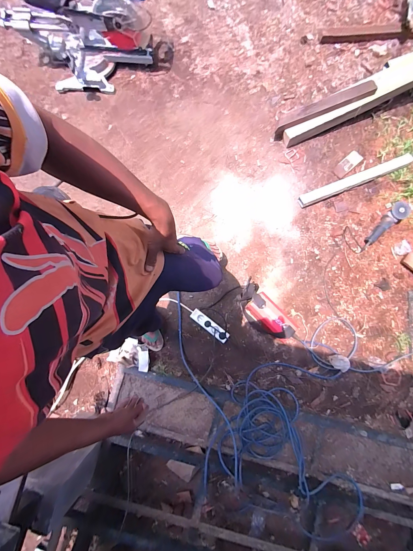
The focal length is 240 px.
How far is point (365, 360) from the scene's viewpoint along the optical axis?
50.80 inches

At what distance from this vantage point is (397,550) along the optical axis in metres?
1.105

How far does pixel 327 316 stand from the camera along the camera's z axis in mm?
1332

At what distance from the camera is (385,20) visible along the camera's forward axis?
1481 mm

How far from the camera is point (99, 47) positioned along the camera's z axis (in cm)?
145.0

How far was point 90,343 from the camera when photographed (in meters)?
0.513

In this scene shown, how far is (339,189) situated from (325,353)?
0.924 m

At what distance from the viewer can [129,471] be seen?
1.175 metres

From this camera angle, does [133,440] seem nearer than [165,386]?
Yes

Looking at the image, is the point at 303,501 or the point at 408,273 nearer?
the point at 303,501

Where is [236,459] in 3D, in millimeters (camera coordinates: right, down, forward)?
(148, 886, 1125)

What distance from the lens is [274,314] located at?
3.886ft

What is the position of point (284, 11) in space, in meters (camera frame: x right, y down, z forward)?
(0.481, -1.618, 1.526)

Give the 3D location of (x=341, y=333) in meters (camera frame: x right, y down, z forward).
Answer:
(0.754, 0.325, 1.317)

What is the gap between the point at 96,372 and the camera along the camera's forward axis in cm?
129.4

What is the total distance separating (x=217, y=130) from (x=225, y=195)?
0.403m

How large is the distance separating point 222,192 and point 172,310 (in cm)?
74.6

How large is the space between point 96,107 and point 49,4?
44.3cm

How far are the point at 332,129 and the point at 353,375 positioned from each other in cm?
142.1

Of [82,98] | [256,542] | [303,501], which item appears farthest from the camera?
[82,98]

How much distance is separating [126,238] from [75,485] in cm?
104.5

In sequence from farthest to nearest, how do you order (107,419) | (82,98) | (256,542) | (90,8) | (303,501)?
(82,98) > (90,8) > (303,501) > (256,542) > (107,419)

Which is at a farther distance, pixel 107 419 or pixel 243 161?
pixel 243 161
